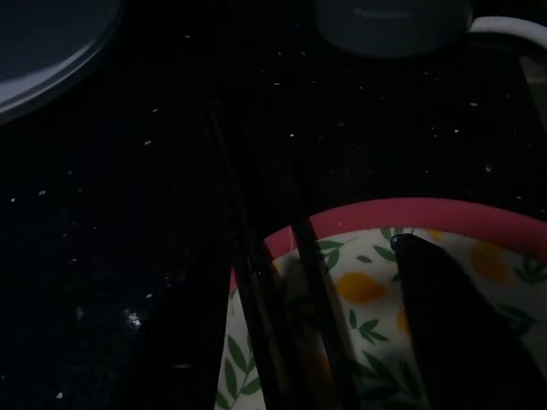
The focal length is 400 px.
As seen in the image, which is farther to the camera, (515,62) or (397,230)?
(515,62)

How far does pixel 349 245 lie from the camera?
165 millimetres

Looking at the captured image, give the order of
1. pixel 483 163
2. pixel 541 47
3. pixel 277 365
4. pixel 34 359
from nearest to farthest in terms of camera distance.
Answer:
pixel 277 365 → pixel 34 359 → pixel 483 163 → pixel 541 47

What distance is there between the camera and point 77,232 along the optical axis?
7.80 inches

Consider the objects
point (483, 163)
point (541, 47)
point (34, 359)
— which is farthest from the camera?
point (541, 47)

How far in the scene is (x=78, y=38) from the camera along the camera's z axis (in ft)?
0.901

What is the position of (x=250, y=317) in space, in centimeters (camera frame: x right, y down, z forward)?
(-0.8, 4.1, 14.4)

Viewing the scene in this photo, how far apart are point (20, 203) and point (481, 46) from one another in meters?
0.305

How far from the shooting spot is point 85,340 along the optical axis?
0.166m

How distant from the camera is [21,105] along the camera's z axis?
0.825 feet

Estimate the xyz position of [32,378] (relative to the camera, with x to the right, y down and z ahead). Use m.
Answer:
(-0.096, 0.070, 0.158)

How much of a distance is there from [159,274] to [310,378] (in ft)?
0.272

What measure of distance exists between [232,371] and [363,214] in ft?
0.268

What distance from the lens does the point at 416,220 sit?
16.6cm

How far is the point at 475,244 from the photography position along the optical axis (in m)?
0.160

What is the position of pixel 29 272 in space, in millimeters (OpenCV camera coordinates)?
(-116, 32, 187)

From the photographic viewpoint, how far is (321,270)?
0.161 metres

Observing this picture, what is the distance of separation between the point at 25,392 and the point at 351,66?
0.805ft

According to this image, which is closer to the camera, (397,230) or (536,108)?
(397,230)

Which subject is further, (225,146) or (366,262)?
(225,146)

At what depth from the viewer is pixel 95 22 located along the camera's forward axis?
0.283 m

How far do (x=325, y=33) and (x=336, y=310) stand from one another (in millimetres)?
187

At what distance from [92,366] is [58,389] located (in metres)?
0.014
